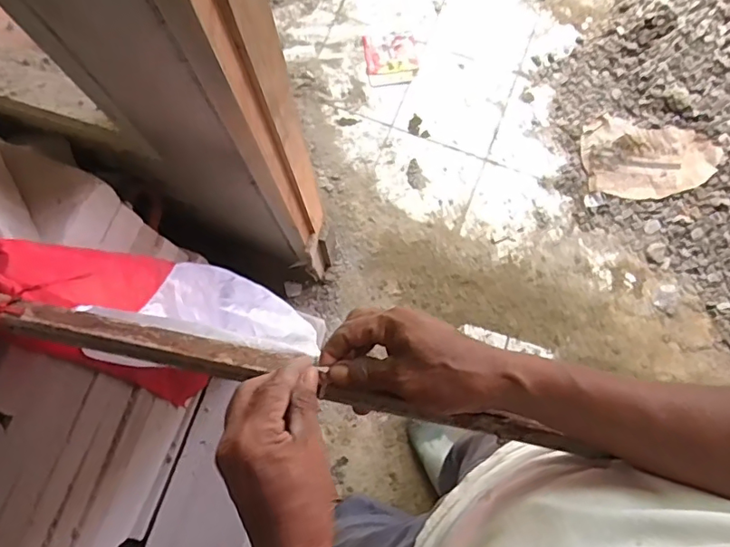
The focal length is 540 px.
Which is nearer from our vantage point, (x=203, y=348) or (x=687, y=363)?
(x=203, y=348)

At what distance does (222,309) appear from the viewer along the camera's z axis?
0.81 m

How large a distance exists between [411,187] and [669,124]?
0.74 meters

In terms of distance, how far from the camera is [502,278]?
57.40 inches

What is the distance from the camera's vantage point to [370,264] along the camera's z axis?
1.45 m

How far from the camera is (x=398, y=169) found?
152.8cm

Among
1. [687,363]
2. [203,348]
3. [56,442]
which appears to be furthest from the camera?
[687,363]

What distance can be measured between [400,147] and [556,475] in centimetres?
124.5

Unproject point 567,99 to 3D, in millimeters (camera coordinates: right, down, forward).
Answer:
(584, -503, 1548)

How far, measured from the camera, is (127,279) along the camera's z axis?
62.8 cm

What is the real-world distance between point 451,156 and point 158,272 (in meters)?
1.04

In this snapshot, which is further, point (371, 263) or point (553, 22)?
point (553, 22)

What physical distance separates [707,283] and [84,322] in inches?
57.89

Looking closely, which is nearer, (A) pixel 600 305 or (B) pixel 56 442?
(B) pixel 56 442

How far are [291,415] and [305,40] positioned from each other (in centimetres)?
145.5

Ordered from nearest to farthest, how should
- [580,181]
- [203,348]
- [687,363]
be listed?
[203,348], [687,363], [580,181]

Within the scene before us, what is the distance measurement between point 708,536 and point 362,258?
46.32 inches

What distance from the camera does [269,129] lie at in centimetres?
69.3

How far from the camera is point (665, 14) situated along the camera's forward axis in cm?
151.4

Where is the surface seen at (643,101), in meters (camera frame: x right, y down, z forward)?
(0.790, -0.487, 1.521)

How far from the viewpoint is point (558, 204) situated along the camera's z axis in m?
1.51

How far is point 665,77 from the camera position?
4.929 ft

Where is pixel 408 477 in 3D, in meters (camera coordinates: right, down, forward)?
(0.109, 0.508, 1.334)
